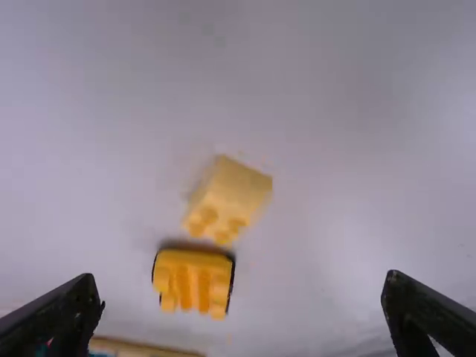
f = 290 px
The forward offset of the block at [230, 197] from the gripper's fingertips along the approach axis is 5.5cm.
